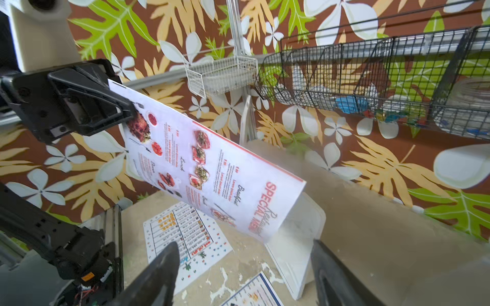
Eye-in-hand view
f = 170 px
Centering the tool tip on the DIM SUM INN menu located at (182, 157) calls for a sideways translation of 68 millimetres left.
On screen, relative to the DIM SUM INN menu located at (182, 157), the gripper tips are lower.
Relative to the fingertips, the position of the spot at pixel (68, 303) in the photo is lower.
